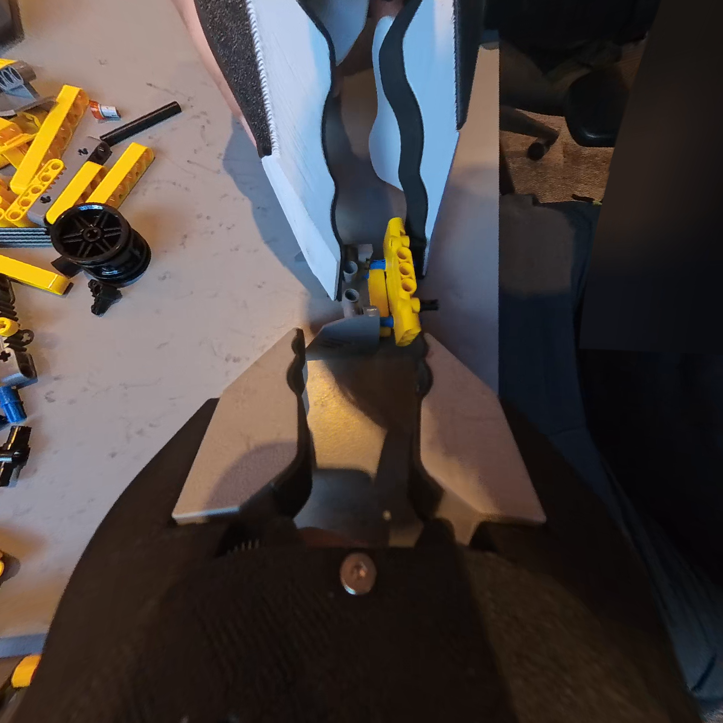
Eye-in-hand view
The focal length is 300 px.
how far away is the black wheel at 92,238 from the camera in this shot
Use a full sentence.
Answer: The estimated depth of the black wheel at 92,238 from the camera is 13.6 centimeters.
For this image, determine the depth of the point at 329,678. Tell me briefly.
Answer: The point at 329,678 sits 4.0 centimeters from the camera.
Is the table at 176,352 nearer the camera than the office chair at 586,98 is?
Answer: Yep
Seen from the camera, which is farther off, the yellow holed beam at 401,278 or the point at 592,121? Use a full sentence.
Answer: Depth comparison of the yellow holed beam at 401,278 and the point at 592,121: the farther is the point at 592,121.
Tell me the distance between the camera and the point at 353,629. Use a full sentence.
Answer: From where the picture was taken, the point at 353,629 is about 4.4 centimeters away.
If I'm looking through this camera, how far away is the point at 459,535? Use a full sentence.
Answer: From the viewpoint of this photo, the point at 459,535 is 6.7 centimeters away.
